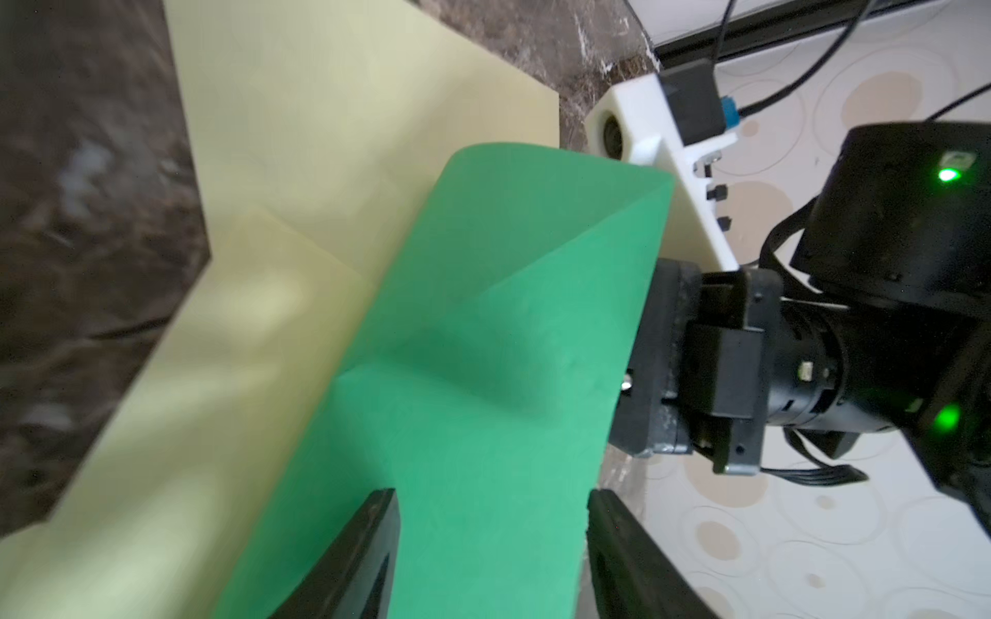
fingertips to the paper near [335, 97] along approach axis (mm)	67
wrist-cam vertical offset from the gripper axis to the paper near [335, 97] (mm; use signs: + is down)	-95
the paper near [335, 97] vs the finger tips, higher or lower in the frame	higher
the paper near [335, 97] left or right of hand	left
